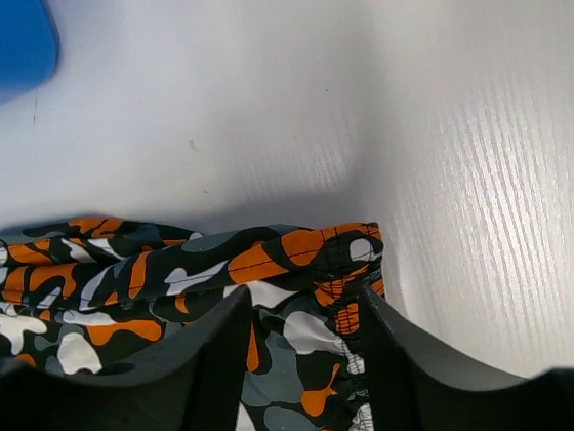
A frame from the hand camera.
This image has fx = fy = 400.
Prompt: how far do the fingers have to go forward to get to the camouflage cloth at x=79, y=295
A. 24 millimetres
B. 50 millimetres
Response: B

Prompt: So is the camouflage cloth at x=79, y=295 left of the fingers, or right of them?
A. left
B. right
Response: A

